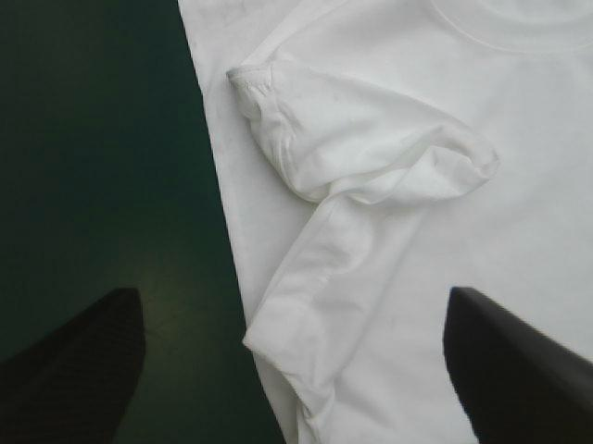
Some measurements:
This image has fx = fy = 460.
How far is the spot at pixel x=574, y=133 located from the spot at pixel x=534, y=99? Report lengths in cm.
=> 3.1 cm.
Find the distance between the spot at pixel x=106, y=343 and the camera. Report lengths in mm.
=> 98 mm.
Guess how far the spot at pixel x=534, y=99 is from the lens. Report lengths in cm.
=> 28.1 cm.
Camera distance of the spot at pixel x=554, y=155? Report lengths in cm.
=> 28.0 cm.
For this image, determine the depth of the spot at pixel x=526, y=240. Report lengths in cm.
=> 28.2 cm.
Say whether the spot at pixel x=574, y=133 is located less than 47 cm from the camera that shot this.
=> Yep.
